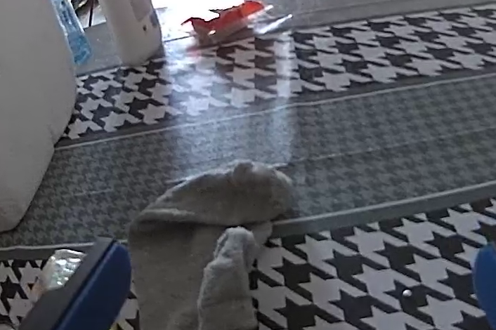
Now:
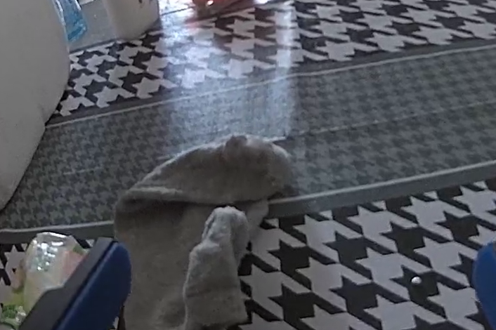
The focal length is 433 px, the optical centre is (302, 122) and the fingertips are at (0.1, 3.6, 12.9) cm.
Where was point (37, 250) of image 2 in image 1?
[56, 266]
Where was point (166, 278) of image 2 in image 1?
[179, 291]
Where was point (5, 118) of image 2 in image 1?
[18, 140]
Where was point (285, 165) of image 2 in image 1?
[287, 189]
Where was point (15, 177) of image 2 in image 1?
[27, 197]
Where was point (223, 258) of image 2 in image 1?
[236, 272]
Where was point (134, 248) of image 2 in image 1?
[146, 263]
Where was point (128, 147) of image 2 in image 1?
[137, 170]
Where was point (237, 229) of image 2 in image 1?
[247, 247]
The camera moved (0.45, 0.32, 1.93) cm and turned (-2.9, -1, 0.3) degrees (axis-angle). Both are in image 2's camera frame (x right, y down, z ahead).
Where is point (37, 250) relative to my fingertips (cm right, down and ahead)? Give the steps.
Same point in image 1: (56, 266)
Lens distortion: too large to triangulate
Depth by eye ≈ 16.5 cm
Right of the camera ≈ -12.2 cm
Down from the camera ≈ 5.9 cm
Offset = (right, down, depth) - fingertips = (-12.2, 5.9, 16.5) - (0.1, 3.6, 12.9) = (-12.3, 2.3, 3.6) cm
Between the fingers? no
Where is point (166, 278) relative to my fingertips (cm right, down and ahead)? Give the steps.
Same point in image 1: (179, 291)
Lens distortion: significant, but it mostly cancels in the depth
Without the rotation = (179, 291) rotated by (2.9, 1, -0.3) degrees = (190, 266)
Parallax in x = 190 - 166 = 24 px
Pixels from centre = 190 - 302 = -112 px
Depth = (focal length · move right - pixels from centre · move ahead) / parallax = (433 · 0.45 - (-112) · 1.93) / 24 = (194.85 - (-216.16)) / 24 = 411.01 / 24 = 17.1 cm
Right of the camera ≈ -5.8 cm
Down from the camera ≈ 6.7 cm
Offset = (right, down, depth) - fingertips = (-5.8, 6.7, 17.1) - (0.1, 3.6, 12.9) = (-5.9, 3.1, 4.2) cm
Between the fingers? no
